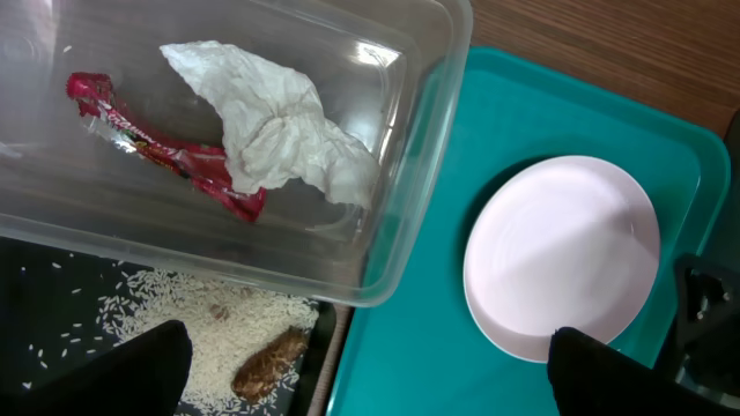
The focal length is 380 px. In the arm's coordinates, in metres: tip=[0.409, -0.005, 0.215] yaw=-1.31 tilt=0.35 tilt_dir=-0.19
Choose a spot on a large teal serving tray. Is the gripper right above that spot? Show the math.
Large teal serving tray: pixel (422, 368)
Where the gripper would land: (327, 212)
Offset right in the image ≈ 0.087 m
Offset up in the image ≈ -0.146 m
Image right, in the arm's axes = (cos(yaw), sin(yaw)) = (cos(-1.31), sin(-1.31)) = (0.258, -0.966)
Image up, in the arm's axes = (-sin(yaw), cos(yaw)) = (0.966, 0.258)
Move = offset right * image right + offset up * image up = 0.087 * (0.258, -0.966) + (-0.146) * (0.966, 0.258) = (-0.119, -0.122) m
Goal = tip + move = (0.409, -0.005) + (-0.119, -0.122) = (0.290, -0.127) m
Distance to move = sqrt((-0.119)^2 + (-0.122)^2) = 0.170 m
Lined up (within 0.02 m)? 0.170 >= 0.02, so no
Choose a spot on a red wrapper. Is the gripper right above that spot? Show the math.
Red wrapper: pixel (197, 161)
Where the gripper would land: (327, 212)
Offset right in the image ≈ -0.090 m
Offset up in the image ≈ 0.042 m
Image right, in the arm's axes = (cos(yaw), sin(yaw)) = (cos(-1.31), sin(-1.31)) = (0.258, -0.966)
Image up, in the arm's axes = (-sin(yaw), cos(yaw)) = (0.966, 0.258)
Move = offset right * image right + offset up * image up = -0.090 * (0.258, -0.966) + 0.042 * (0.966, 0.258) = (0.017, 0.098) m
Goal = tip + move = (0.409, -0.005) + (0.017, 0.098) = (0.426, 0.093) m
Distance to move = sqrt(0.017^2 + 0.098^2) = 0.099 m
Lined up (within 0.02 m)? 0.099 >= 0.02, so no
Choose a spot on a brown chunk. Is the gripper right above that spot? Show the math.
Brown chunk: pixel (266, 365)
Where the gripper would land: (327, 212)
Offset right in the image ≈ -0.050 m
Offset up in the image ≈ -0.123 m
Image right, in the arm's axes = (cos(yaw), sin(yaw)) = (cos(-1.31), sin(-1.31)) = (0.258, -0.966)
Image up, in the arm's axes = (-sin(yaw), cos(yaw)) = (0.966, 0.258)
Move = offset right * image right + offset up * image up = -0.050 * (0.258, -0.966) + (-0.123) * (0.966, 0.258) = (-0.132, 0.017) m
Goal = tip + move = (0.409, -0.005) + (-0.132, 0.017) = (0.277, 0.012) m
Distance to move = sqrt((-0.132)^2 + 0.017^2) = 0.133 m
Lined up (within 0.02 m)? 0.133 >= 0.02, so no
